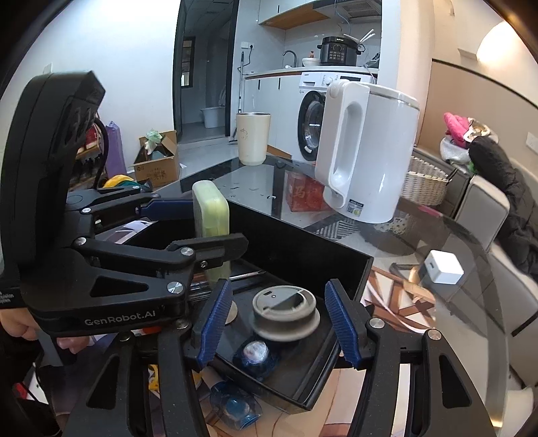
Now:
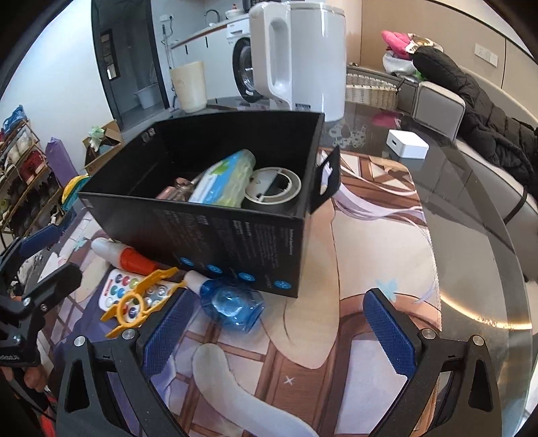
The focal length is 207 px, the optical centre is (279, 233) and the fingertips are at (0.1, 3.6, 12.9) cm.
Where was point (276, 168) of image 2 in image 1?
[299, 288]
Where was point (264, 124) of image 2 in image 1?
[313, 251]
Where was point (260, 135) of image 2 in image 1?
[304, 257]
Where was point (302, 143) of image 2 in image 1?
[342, 278]
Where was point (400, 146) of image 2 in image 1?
[436, 272]
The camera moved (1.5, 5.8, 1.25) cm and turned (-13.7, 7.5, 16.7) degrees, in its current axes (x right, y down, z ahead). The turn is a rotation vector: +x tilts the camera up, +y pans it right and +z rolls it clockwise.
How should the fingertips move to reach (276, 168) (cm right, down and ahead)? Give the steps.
In image 1: (299, 288)
Lens distortion: small
Without the rotation = (299, 288) rotated by (13.7, -7.5, -16.7) degrees = (279, 234)
Shift in y = 234 − 168 = 66 px
Pixels from centre = 234 − 233 = 1 px
Depth = (focal length × move down − pixels from centre × move ahead) / shift = (207 × 5.8 − 1 × 1.25) / 66 = (1200.6 − 1.25) / 66 = 1199.35 / 66 = 18.2 cm
Right of the camera ≈ -0.3 cm
Down from the camera ≈ -5.9 cm
Offset = (right, down, depth) − fingertips = (-0.3, -5.9, 18.2) − (0.1, 3.6, 12.9) = (-0.4, -9.5, 5.3) cm
Between the fingers? no
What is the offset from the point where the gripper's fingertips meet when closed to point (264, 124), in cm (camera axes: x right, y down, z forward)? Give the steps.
In image 1: (313, 251)
Lens distortion: too large to triangulate
Estimated depth ≈ 15.6 cm
Right of the camera ≈ -1.3 cm
Down from the camera ≈ -9.1 cm
Offset = (right, down, depth) − fingertips = (-1.3, -9.1, 15.6) − (0.1, 3.6, 12.9) = (-1.4, -12.7, 2.7) cm
Between the fingers? no
